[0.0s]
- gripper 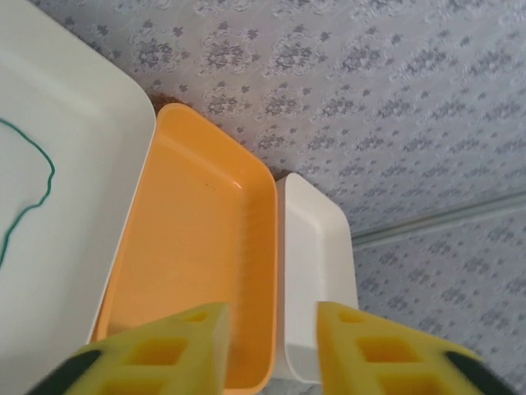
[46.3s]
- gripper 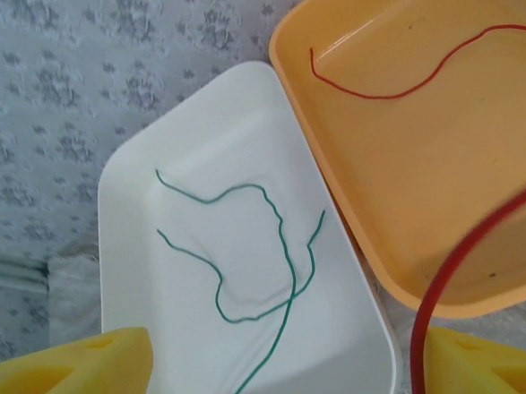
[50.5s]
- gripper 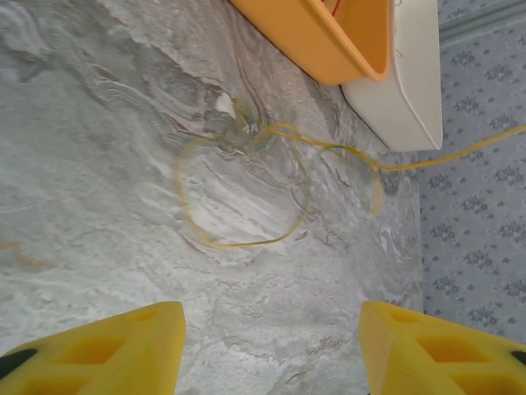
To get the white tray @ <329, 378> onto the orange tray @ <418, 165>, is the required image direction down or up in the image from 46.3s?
up
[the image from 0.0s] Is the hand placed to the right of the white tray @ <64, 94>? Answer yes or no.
yes
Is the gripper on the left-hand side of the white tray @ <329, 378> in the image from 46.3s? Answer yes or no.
yes
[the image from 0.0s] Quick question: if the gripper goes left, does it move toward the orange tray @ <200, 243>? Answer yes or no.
yes
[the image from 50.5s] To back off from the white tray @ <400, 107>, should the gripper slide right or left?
left
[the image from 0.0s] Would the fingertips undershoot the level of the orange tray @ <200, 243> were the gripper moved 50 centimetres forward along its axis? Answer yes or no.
no
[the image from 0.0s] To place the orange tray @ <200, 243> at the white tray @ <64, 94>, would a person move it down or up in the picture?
up
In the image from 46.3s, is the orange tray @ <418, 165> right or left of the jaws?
right
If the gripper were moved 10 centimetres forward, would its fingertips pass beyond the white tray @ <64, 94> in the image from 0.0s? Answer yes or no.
no
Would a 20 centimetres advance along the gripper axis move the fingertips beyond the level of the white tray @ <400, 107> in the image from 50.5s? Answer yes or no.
no
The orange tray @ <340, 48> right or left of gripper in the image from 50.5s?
right
